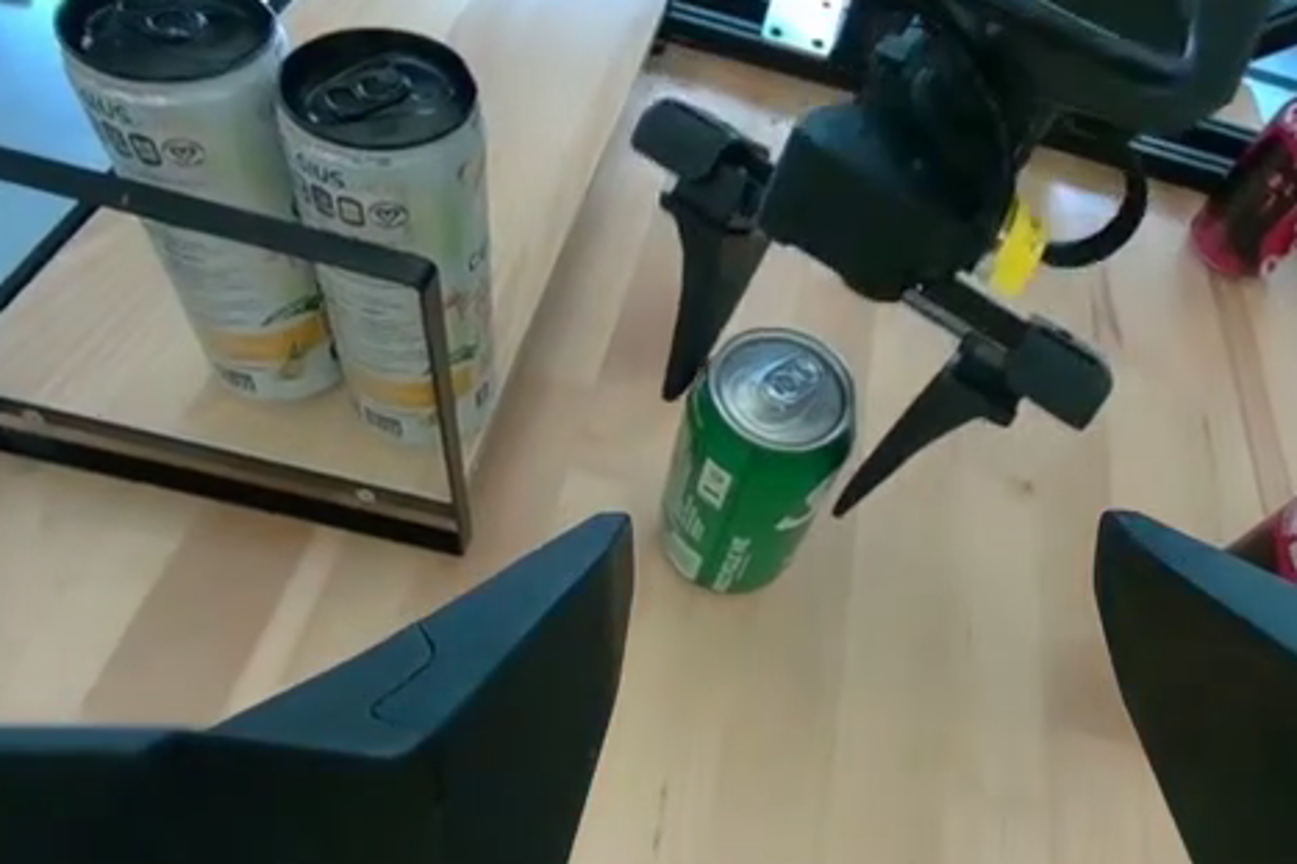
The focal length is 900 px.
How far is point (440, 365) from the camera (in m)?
0.284
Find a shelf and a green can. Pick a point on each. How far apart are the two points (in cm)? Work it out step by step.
Shelf: at (68, 398), depth ~ 34.4 cm
Green can: at (742, 509), depth ~ 33.7 cm
Offset across the image ~ 26.5 cm
Depth offset = 34.4 - 33.7 = 0.7 cm
Distance = sqrt(offset across the image**2 + depth offset**2) = sqrt(26.5**2 + 0.7**2) = 26.5 cm
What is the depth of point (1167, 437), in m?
0.526
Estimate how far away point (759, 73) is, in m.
0.645
